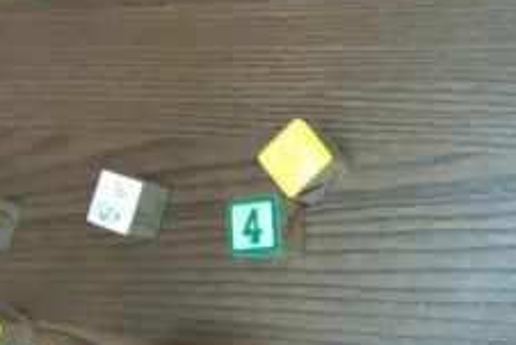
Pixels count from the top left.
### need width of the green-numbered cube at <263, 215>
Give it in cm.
I'd say 3.1 centimeters.

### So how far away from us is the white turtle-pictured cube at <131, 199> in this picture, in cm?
The camera is 40.9 centimeters from the white turtle-pictured cube at <131, 199>.

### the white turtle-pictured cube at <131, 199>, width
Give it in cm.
I'd estimate 3.9 centimeters.

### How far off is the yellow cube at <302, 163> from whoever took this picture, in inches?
Approximately 14.5 inches.

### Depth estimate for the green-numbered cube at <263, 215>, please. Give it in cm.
Its depth is about 37.4 centimeters.

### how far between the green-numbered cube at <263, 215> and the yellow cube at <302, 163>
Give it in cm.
Looks like 3.3 centimeters.

